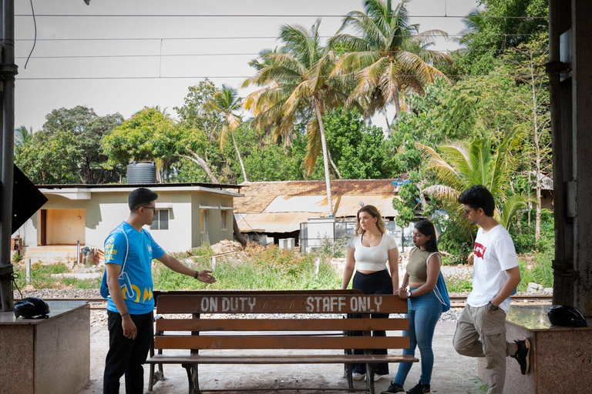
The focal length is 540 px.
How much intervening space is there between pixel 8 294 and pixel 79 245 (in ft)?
60.5

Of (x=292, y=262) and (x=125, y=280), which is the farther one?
(x=292, y=262)

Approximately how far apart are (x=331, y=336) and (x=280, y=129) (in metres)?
30.2

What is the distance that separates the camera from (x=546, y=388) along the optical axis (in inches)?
166

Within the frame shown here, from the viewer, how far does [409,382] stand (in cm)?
553

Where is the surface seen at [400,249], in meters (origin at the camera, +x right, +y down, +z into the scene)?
(4.71, 2.38, 24.55)

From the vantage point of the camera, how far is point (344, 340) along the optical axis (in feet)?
15.2

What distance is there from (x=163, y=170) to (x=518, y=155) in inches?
1384

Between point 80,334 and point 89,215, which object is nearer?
point 80,334

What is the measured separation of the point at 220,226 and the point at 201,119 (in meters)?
20.6

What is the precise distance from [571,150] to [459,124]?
783 inches

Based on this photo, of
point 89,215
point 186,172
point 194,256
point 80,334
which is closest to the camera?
point 80,334

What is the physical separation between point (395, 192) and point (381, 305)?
83.4 feet

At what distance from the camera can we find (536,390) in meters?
4.22

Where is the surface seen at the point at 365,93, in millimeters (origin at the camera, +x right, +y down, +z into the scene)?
(3961, -5886, 30922)

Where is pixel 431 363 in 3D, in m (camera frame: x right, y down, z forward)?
(1.21, 1.49, 4.87)

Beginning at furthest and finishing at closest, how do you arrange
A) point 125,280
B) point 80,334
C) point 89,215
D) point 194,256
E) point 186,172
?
point 186,172 > point 89,215 > point 194,256 > point 80,334 > point 125,280

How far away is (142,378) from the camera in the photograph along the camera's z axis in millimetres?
4523

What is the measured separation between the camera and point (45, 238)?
90.8 feet

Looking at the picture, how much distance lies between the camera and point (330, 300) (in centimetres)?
470

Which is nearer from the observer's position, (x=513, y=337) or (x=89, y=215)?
(x=513, y=337)

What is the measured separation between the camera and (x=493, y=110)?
22.9 metres

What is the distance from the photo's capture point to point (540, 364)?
4227 millimetres
